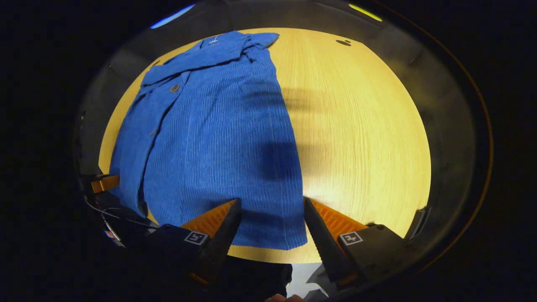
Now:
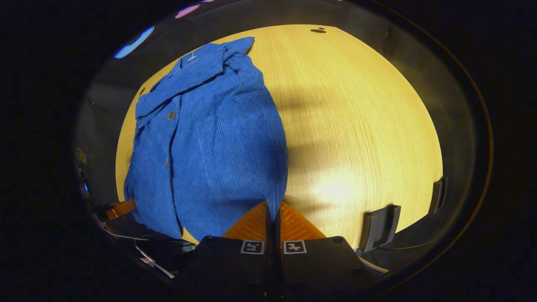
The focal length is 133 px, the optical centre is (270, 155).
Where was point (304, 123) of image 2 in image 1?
[305, 124]
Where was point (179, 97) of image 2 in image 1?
[188, 73]
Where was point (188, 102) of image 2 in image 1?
[196, 79]
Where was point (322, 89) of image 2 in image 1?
[331, 96]
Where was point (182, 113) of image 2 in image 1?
[185, 88]
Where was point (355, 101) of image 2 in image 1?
[360, 115]
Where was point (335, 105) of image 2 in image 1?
[340, 114]
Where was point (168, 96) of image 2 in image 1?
[178, 70]
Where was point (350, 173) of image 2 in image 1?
[340, 183]
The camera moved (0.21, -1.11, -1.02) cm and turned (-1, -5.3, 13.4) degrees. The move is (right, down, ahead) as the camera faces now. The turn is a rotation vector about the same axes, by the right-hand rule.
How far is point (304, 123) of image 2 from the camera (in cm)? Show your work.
Match in image 1: (305, 124)
Lens distortion: too large to triangulate
Estimated depth ≈ 16.1 cm
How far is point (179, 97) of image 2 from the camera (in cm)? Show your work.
Match in image 1: (188, 73)
Lens distortion: too large to triangulate
Estimated depth ≈ 20.4 cm
